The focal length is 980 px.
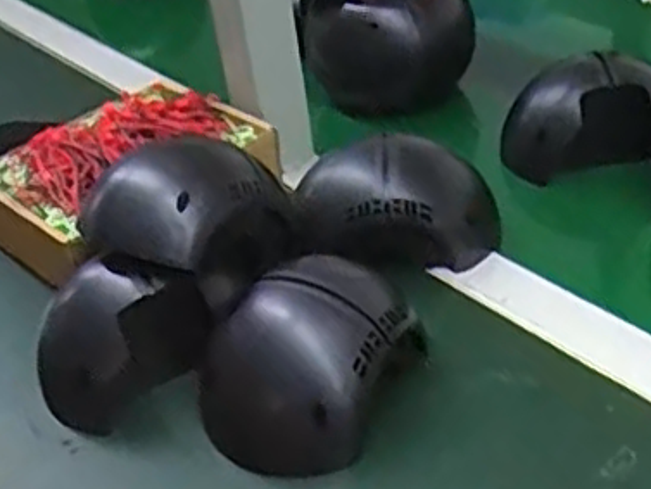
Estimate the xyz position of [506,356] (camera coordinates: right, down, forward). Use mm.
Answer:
(97, 60, 523)

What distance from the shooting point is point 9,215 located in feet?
2.010

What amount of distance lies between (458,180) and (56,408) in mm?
262

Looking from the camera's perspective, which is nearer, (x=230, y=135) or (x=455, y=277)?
(x=455, y=277)

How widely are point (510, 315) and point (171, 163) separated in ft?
0.686

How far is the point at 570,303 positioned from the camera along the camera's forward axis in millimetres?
567

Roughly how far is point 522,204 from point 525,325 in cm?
19.2

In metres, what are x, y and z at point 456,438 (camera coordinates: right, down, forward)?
(0.064, 0.095, 0.478)

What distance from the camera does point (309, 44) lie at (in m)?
0.764

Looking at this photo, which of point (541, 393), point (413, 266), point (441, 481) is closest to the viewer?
point (441, 481)

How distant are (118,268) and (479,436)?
0.675 feet

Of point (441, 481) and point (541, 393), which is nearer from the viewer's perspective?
point (441, 481)

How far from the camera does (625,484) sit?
17.70 inches

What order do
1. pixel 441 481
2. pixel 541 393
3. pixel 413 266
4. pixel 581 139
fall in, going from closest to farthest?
pixel 441 481 → pixel 541 393 → pixel 413 266 → pixel 581 139

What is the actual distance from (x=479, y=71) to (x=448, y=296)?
1.692ft

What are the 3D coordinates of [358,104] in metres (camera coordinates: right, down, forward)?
(0.025, -0.107, 0.748)

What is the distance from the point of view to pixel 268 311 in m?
0.488

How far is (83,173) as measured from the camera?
1.970 ft

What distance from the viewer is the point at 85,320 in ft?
1.698

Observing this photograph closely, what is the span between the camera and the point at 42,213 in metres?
0.593

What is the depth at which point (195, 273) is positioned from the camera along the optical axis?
0.517 metres

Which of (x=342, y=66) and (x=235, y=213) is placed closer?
(x=235, y=213)

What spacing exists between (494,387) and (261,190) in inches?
6.47
